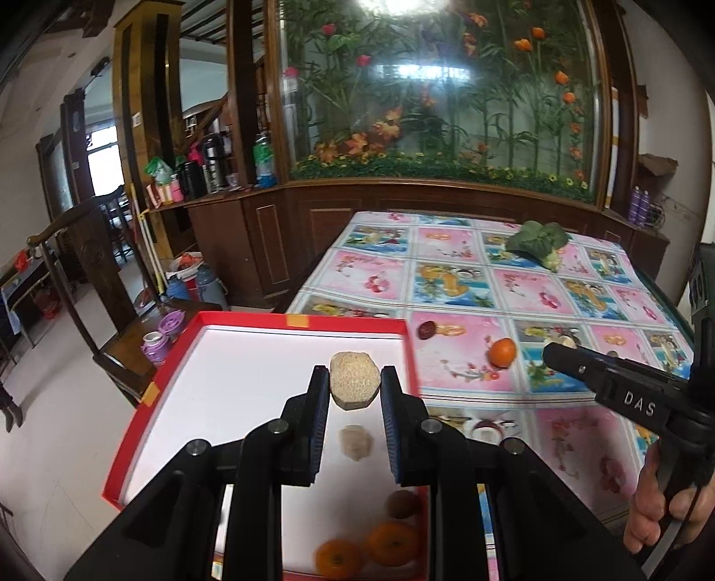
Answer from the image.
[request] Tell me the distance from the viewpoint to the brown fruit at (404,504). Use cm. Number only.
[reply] 15.3
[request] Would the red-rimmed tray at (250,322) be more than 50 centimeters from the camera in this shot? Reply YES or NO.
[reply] NO
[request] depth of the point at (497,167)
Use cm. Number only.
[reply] 115.9
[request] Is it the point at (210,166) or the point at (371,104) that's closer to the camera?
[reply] point at (371,104)
